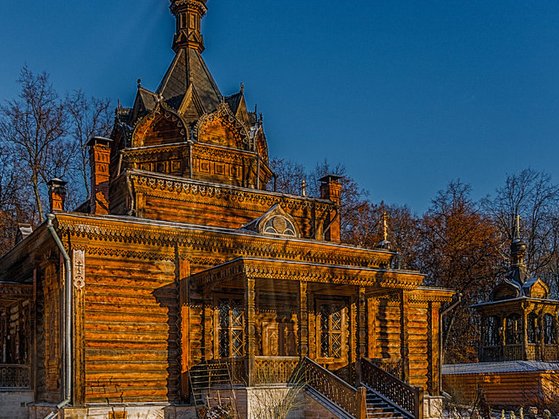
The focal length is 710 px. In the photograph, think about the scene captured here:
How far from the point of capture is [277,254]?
22273 millimetres

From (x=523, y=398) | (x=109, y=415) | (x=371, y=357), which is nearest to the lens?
(x=109, y=415)

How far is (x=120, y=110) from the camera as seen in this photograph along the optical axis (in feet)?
85.6

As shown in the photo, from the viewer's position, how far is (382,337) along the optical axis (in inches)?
958

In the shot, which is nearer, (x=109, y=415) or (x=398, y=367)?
(x=109, y=415)

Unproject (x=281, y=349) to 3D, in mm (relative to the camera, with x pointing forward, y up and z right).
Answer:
(21934, -4280, 39)

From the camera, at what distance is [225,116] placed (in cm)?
2564

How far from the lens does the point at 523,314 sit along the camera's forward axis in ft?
98.2

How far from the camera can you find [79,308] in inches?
730

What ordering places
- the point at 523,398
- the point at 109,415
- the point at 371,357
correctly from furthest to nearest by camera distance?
the point at 523,398, the point at 371,357, the point at 109,415

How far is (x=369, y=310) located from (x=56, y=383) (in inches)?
404

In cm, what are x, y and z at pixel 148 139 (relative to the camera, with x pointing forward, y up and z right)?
(2498, 247, -462)

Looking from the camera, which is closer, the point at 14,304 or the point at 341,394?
the point at 341,394

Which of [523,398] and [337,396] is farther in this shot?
[523,398]

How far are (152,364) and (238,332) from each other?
298cm

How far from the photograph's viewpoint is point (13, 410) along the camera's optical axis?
21189 mm

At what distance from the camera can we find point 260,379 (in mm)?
18389

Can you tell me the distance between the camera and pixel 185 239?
20.6 m

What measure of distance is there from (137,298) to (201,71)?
11.2 meters

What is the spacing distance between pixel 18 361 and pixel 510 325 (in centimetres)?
2746

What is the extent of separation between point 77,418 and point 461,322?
102 ft

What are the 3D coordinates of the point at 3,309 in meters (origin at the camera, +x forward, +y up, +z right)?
(25.57, -3.65, -10.03)

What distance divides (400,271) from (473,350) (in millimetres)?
20859
